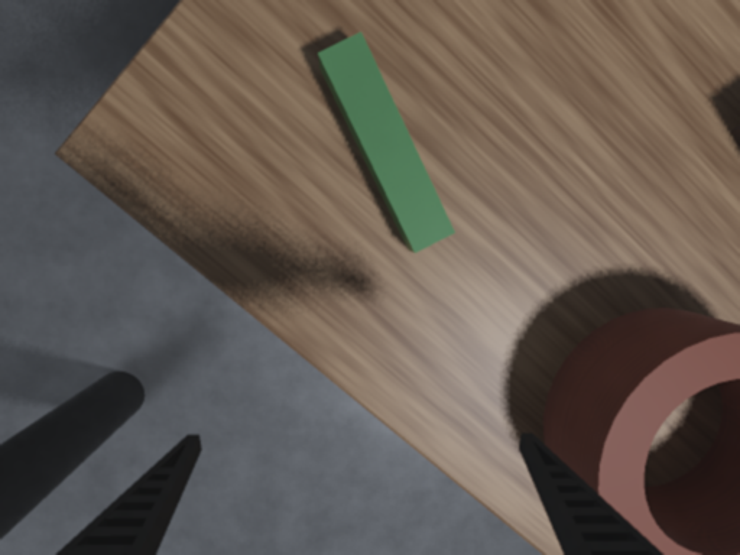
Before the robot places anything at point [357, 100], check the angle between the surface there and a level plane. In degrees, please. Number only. 0
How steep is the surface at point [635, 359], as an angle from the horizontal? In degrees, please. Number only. 90
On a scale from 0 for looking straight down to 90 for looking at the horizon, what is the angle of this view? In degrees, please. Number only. 8
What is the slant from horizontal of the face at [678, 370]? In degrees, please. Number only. 0
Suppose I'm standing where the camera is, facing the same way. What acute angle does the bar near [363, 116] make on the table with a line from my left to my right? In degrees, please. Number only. 63
